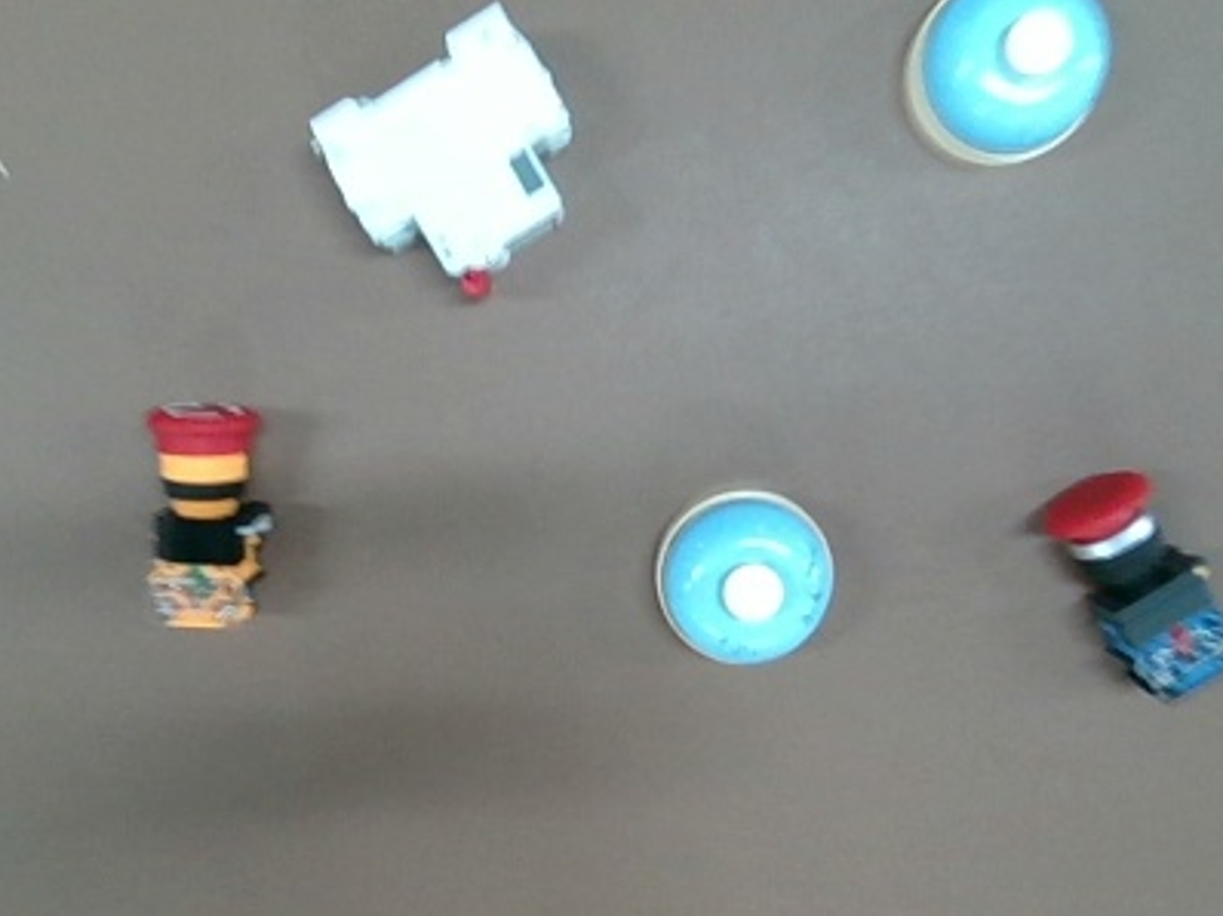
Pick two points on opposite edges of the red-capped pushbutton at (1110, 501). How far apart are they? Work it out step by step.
True span: about 3.6 cm
Endpoints: (1047, 533), (1146, 483)
Span in pixels = sqrt((1146 - 1047)^2 + (533 - 483)^2) = 111 px
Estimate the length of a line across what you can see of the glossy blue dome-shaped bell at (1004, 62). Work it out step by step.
True span: about 6.2 cm
Endpoints: (942, 0), (1072, 131)
Span in pixels = sqrt((1072 - 942)^2 + (131 - 0)^2) = 185 px
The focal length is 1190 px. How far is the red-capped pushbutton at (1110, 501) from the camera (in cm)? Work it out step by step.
Depth = focal length * true span / span in pixels = 1190 * 3.6 / 111 = 38.6 cm
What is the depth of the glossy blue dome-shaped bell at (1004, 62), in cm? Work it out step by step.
Depth = focal length * true span / span in pixels = 1190 * 6.2 / 185 = 39.9 cm
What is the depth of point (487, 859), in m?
0.463
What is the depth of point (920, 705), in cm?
45.0
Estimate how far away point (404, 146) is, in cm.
38.9
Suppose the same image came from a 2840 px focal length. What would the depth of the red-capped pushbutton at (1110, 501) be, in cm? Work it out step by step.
Depth = focal length * true span / span in pixels = 2840 * 3.6 / 111 = 92.1 cm
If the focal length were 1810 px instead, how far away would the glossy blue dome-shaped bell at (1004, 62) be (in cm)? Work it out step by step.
Depth = focal length * true span / span in pixels = 1810 * 6.2 / 185 = 60.7 cm
